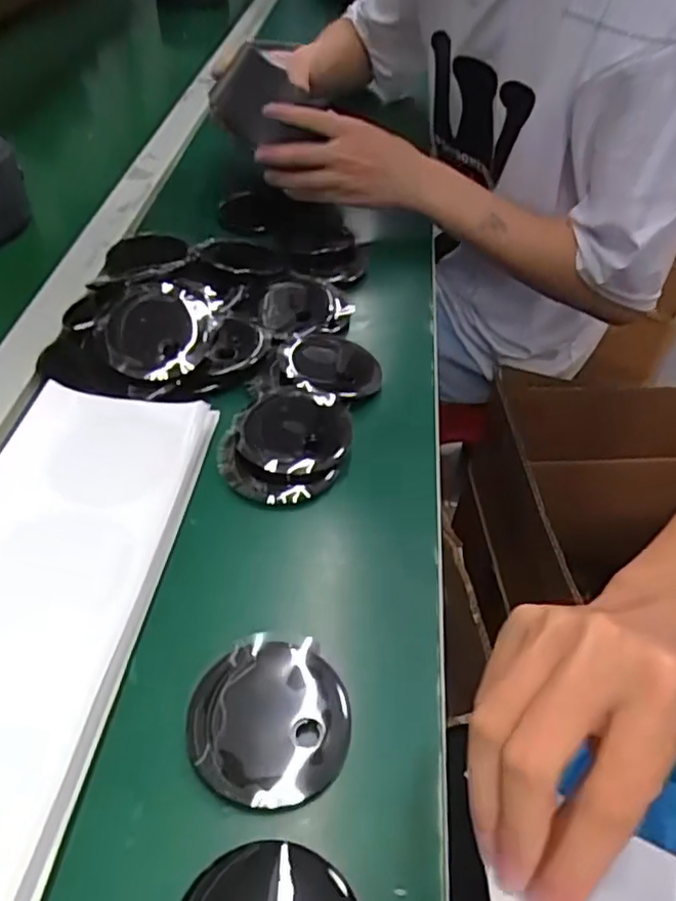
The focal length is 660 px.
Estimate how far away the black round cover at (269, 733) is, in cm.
32.0
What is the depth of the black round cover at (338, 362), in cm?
49.7
